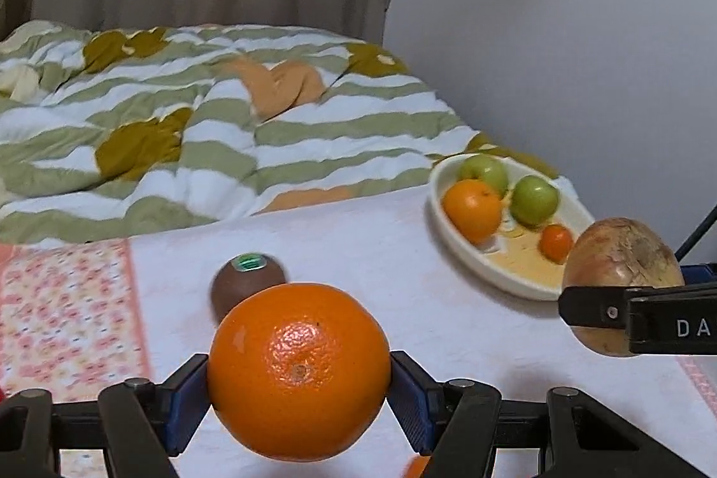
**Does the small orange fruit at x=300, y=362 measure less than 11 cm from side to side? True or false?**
true

